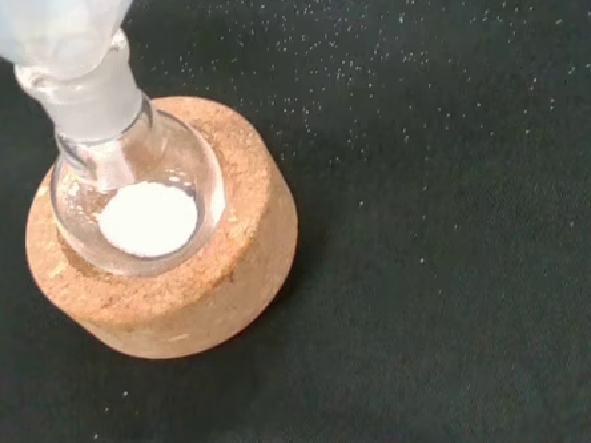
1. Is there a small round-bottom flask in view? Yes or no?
Yes.
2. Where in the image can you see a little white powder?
[148, 218]
